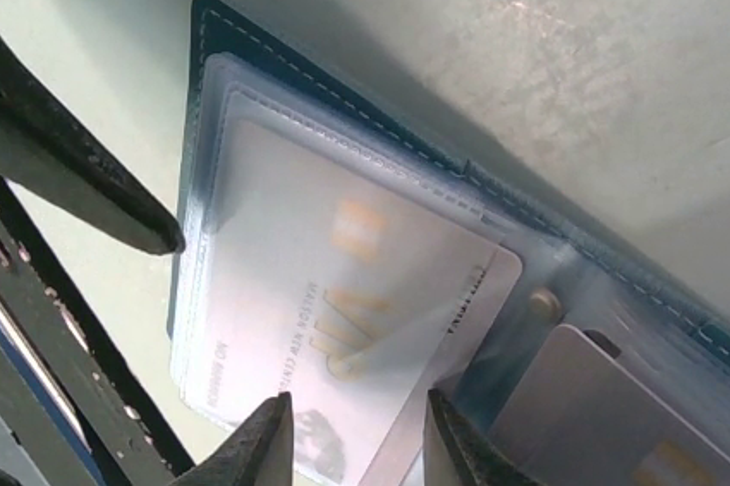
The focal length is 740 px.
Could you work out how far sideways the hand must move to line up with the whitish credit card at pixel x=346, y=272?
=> left 0.002 metres
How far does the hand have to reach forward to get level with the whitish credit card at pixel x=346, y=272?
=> 0.012 metres
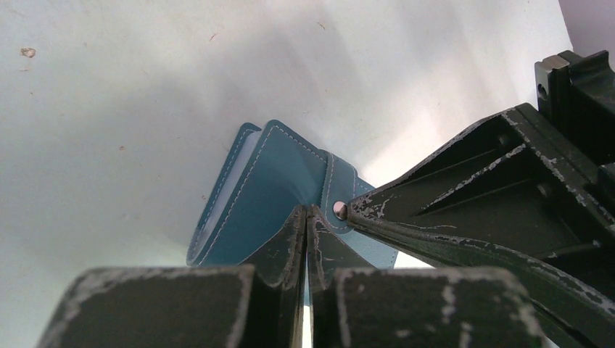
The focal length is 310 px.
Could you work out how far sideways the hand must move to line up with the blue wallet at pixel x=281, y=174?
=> left 0.011 metres
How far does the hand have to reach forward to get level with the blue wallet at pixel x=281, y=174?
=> 0.011 metres
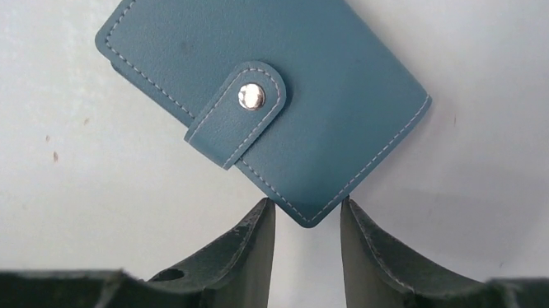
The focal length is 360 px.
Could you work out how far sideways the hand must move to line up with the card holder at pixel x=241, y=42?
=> left 0.021 metres
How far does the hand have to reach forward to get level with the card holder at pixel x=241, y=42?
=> 0.025 metres
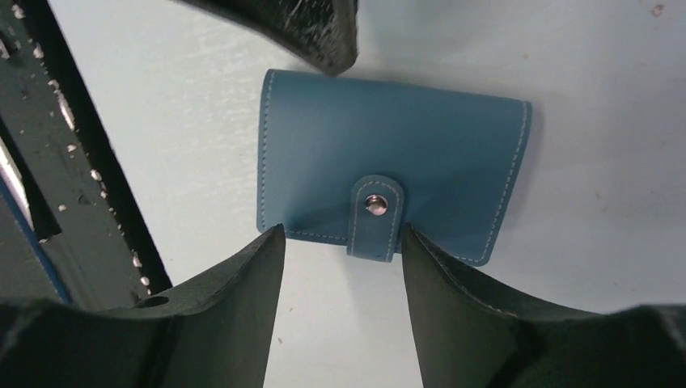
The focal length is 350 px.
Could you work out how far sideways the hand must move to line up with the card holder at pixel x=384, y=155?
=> right 0.017 metres
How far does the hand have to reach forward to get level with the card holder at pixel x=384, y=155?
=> 0.018 metres
